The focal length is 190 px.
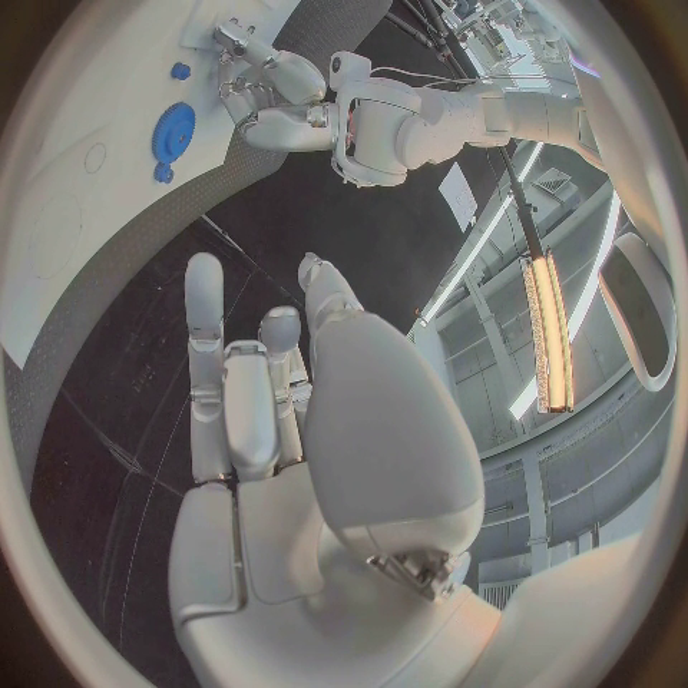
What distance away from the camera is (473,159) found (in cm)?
85.6

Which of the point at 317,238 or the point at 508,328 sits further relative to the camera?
the point at 508,328

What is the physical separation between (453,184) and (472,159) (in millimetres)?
237

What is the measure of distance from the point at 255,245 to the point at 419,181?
3.049ft

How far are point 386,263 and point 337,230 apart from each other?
316 mm

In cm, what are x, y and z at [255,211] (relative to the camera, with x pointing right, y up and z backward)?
(-40.0, 51.3, -80.8)

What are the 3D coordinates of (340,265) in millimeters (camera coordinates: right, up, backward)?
(11, 332, -1007)

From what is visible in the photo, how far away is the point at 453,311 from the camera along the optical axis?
2908 millimetres

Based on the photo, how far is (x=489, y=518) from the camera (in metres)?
1.300

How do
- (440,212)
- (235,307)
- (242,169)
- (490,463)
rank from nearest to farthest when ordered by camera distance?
(242,169) < (235,307) < (440,212) < (490,463)

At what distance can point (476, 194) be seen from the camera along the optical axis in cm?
95.1

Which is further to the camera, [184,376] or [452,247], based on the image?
[452,247]

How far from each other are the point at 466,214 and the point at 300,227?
1053 mm

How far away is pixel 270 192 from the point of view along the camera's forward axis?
2.587ft

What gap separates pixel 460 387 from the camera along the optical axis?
2.470 metres

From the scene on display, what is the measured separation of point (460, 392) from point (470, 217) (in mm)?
2093

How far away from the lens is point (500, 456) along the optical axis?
122.0 cm

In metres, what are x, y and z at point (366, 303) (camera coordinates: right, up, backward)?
(0.164, 0.188, -1.121)

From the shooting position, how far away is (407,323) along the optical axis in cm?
123.1

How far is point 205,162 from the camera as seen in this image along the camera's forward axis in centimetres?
22.4

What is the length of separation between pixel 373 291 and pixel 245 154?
88.3cm

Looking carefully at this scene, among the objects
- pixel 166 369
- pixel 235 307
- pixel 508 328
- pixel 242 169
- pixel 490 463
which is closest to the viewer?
pixel 242 169

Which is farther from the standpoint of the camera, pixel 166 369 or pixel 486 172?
pixel 486 172
